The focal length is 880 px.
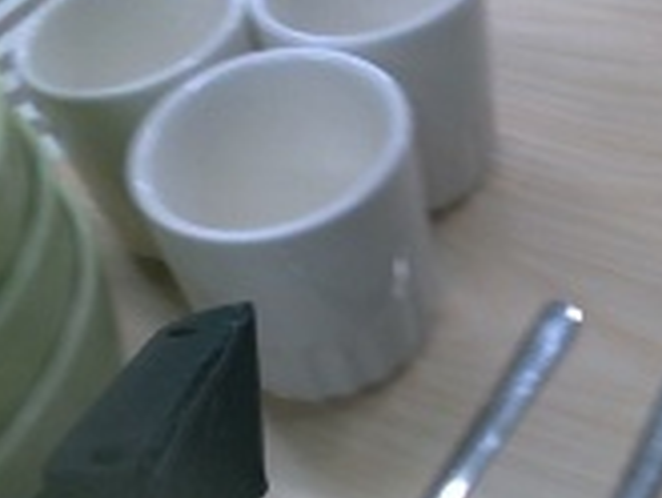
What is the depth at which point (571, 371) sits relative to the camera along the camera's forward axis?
22.1 cm

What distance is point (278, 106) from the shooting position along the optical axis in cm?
22.4

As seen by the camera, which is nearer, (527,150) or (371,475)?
(371,475)

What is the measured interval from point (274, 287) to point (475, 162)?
97mm

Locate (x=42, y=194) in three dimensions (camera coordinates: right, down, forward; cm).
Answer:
(-5.4, -1.0, 17.4)

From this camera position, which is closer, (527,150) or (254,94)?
(254,94)

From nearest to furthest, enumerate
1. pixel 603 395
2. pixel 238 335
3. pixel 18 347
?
1. pixel 238 335
2. pixel 18 347
3. pixel 603 395

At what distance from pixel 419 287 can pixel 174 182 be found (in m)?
0.064

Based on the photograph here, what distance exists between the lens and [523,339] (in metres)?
0.231

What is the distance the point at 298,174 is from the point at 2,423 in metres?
0.102

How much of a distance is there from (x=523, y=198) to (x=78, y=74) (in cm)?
13.5

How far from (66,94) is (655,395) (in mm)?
165

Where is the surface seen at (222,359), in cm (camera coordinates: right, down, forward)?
(-1.1, 1.1, 9.1)

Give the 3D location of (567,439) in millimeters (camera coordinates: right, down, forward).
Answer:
(59, 47, 209)

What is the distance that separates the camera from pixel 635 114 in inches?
10.96

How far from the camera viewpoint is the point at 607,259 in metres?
0.243

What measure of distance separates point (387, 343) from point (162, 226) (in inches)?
2.53

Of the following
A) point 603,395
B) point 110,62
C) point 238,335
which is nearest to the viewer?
point 238,335

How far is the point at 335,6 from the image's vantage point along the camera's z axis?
26.7 centimetres

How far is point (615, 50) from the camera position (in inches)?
11.92

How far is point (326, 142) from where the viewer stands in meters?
0.226

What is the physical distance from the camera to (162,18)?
0.271m

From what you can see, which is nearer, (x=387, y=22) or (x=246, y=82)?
(x=246, y=82)
